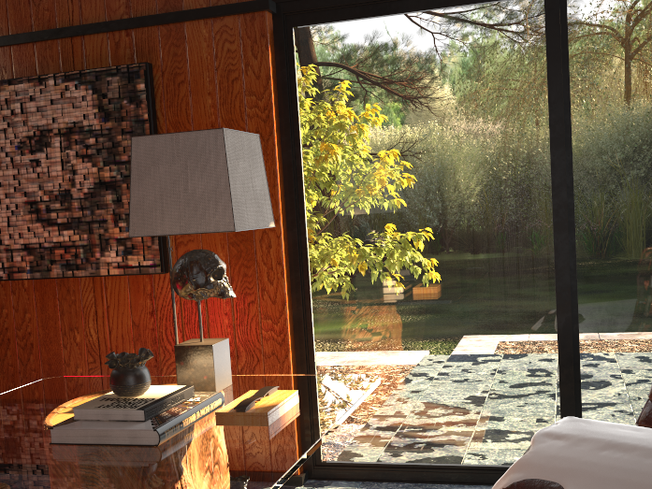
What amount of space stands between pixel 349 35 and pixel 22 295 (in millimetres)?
1842

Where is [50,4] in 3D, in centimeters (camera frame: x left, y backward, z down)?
(118, -359, -102)

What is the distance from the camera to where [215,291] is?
2.35 m

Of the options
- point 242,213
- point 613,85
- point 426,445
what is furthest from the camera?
point 426,445

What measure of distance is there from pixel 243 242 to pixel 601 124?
1.47m

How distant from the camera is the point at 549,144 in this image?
10.3 feet

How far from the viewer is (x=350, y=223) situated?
3.37m

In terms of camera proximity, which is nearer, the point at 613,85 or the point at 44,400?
the point at 44,400

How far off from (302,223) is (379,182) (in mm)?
362

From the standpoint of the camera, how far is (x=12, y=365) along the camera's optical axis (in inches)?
148

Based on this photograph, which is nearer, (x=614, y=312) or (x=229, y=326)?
(x=614, y=312)

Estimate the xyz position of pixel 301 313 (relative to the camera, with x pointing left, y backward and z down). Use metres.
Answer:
(0.10, -3.43, 0.29)

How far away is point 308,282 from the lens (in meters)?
3.43

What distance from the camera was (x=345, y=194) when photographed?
337 cm

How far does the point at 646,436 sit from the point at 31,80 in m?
2.83

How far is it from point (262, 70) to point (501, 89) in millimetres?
943

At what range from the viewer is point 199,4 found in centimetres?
340

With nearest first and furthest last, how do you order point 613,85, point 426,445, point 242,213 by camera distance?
point 242,213 → point 613,85 → point 426,445

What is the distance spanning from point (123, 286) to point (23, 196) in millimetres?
582

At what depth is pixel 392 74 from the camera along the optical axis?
329 cm

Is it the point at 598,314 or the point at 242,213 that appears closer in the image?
the point at 242,213

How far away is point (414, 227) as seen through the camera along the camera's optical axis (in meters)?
3.30

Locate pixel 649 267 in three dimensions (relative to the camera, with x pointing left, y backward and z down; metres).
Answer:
(-1.21, -3.11, 0.09)
